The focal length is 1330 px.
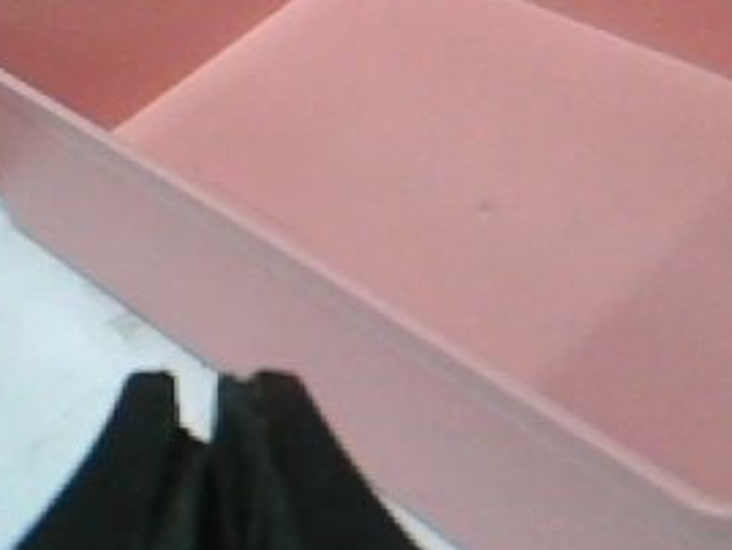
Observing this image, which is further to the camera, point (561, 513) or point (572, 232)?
point (572, 232)

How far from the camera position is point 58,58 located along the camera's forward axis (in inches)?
19.22

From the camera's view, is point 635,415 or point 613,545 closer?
point 613,545

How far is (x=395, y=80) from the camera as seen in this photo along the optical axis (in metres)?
0.54

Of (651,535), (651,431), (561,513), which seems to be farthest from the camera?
(651,431)

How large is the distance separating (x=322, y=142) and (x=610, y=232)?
0.378 feet

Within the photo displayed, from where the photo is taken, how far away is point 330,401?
15.00 inches

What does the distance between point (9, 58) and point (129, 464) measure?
39.7cm

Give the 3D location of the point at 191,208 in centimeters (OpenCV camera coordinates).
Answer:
(-4.7, -1.8, 35.8)

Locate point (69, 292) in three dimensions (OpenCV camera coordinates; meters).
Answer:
(-0.106, 0.007, 0.470)

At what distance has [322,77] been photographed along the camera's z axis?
0.54m

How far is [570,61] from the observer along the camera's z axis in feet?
1.75

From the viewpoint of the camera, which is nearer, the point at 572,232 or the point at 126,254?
the point at 126,254

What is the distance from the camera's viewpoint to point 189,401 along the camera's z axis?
0.43 m

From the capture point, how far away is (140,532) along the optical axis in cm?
9.0

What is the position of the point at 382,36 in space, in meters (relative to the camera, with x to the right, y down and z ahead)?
(0.007, -0.100, 0.557)

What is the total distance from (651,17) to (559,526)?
10.22 inches

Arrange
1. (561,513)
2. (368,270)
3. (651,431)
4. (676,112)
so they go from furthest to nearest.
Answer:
(676,112)
(368,270)
(651,431)
(561,513)

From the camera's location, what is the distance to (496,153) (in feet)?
1.64

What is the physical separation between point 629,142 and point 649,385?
0.368ft

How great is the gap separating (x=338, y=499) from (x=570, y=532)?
0.24 m

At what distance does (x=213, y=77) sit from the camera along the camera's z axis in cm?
54.8

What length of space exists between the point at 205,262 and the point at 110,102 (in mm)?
163
